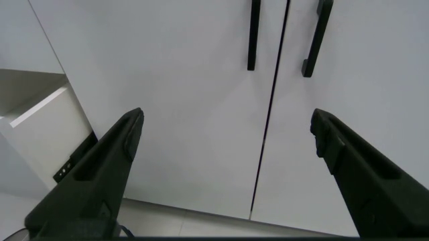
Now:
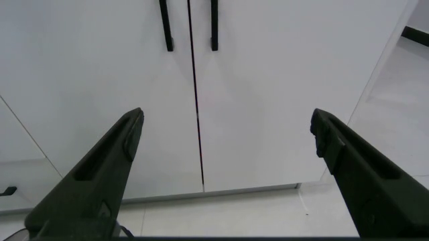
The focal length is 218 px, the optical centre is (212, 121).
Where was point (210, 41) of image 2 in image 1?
[303, 63]
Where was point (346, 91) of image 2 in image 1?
out of view
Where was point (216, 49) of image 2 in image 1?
[309, 76]
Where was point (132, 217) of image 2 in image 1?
[169, 224]
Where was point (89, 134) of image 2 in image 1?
[144, 138]
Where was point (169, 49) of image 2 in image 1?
[249, 68]
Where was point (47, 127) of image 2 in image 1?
[107, 125]
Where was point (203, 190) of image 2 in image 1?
[249, 217]
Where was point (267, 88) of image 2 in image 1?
[360, 128]
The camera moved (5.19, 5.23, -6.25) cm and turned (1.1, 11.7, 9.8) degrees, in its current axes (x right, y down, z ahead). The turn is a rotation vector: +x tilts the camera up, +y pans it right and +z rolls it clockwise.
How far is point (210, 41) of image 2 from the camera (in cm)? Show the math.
In image 1: (303, 63)
Lens distortion: small
Corrected for the turn = (303, 63) rotated by (-1.1, -11.7, -9.8) degrees = (244, 60)
Disparity in x = 244 - 210 = 34 px
Pixels from centre = 244 - 212 = 32 px
Depth = (focal length · move right - pixels from centre · move ahead) / disparity = (218 · 5.19 - 32 · (-6.25)) / 34 = (1131.42 - (-200)) / 34 = 1331.42 / 34 = 39.2 cm
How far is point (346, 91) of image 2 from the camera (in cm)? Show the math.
In image 1: out of view, so can't triangulate
Estimated depth ≈ 48.1 cm
